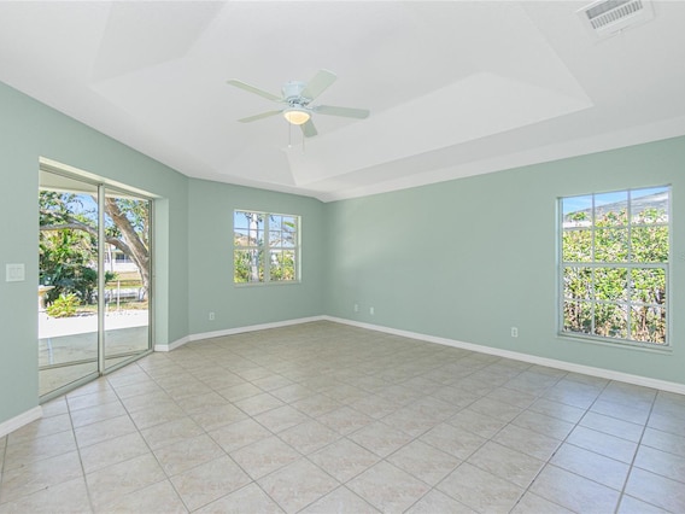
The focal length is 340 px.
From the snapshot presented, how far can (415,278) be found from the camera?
5.72 meters

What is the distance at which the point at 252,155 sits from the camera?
5100 millimetres

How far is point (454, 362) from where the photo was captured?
4399mm

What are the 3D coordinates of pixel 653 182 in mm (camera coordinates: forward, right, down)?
(3595, 3248, -777)

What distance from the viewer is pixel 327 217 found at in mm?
7331

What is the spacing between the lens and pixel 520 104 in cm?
330

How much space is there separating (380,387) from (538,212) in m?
2.98

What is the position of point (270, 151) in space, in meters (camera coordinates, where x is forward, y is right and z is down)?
(5.23, -1.12, -1.64)

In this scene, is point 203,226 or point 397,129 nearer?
point 397,129

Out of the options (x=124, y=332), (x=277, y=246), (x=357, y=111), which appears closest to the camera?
(x=357, y=111)

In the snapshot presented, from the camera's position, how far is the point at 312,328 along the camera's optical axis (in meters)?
6.41

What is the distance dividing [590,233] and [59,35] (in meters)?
5.30

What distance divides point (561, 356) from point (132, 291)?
5.54 metres

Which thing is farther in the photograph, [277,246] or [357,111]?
[277,246]

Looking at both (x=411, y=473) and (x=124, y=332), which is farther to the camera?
(x=124, y=332)

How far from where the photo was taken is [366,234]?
6.51 meters

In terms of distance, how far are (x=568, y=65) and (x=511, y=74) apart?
46cm

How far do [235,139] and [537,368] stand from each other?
482 cm

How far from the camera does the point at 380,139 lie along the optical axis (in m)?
4.46

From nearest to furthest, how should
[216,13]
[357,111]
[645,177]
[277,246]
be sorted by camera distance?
[216,13] < [357,111] < [645,177] < [277,246]

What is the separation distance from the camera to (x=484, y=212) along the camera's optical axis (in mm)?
4883

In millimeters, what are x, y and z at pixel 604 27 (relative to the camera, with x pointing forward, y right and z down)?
(2089, 1598, -1402)

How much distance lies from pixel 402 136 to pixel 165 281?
3.83m
